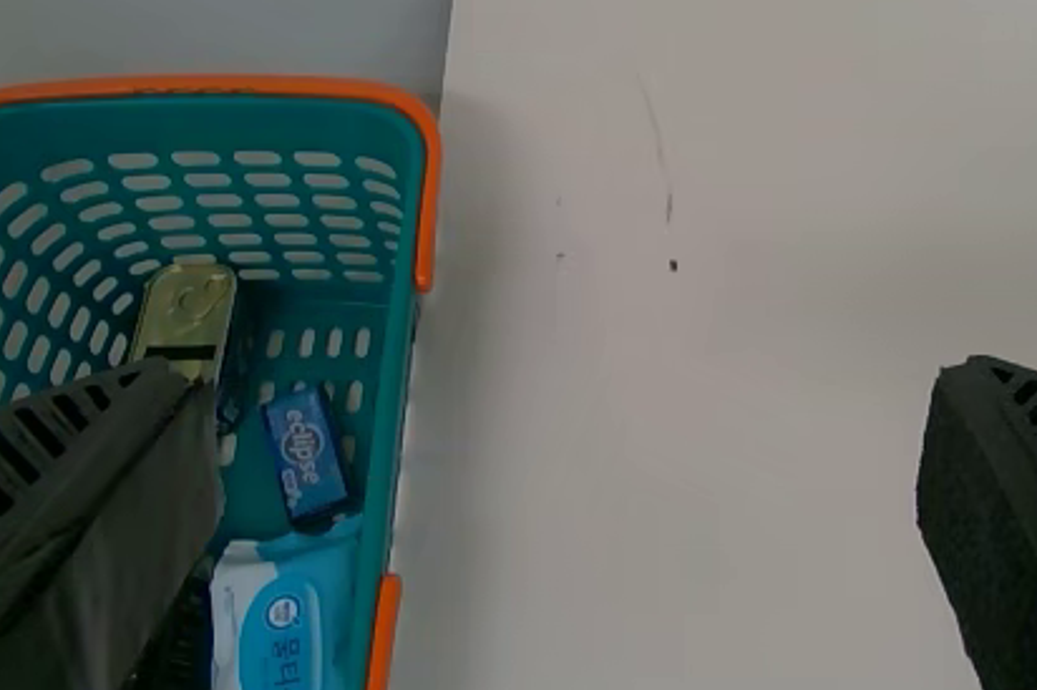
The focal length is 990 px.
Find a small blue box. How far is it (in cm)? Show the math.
Location: (298, 416)
Endpoints: (277, 464), (338, 448)
Apparent size = √((338 − 277)² + (464 − 448)²) = 63 px
Physical size ≈ 3.6 cm
Distance from the camera = focal length × physical size ÷ apparent size = 990 × 3.6 ÷ 63 = 56.6 cm
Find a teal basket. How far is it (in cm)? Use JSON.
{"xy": [1, 253], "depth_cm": 51.4}
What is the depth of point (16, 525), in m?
0.082
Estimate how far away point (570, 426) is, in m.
0.463
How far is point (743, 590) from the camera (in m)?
0.430
